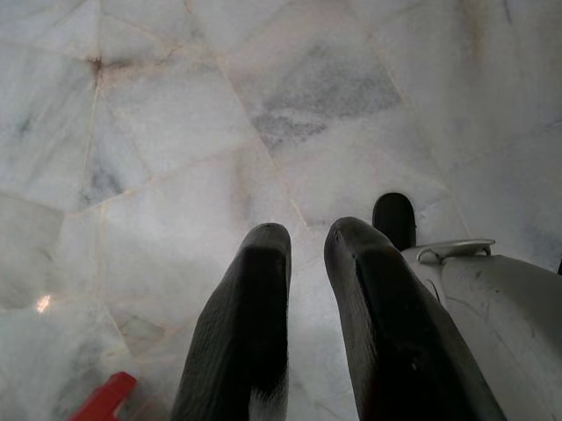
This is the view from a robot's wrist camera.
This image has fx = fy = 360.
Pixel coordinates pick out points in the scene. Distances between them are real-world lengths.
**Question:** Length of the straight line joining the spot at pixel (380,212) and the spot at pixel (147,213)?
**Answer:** about 0.469 metres

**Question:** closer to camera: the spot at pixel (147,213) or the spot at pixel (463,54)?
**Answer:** the spot at pixel (463,54)

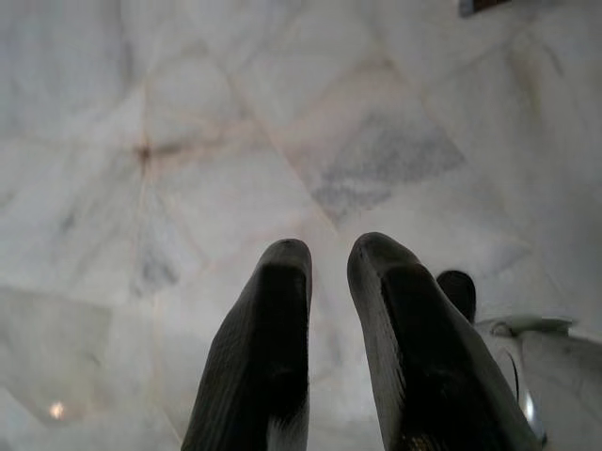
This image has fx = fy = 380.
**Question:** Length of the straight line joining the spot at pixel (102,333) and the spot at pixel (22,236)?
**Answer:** about 0.302 metres

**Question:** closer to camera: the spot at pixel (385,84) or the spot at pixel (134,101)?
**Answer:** the spot at pixel (385,84)

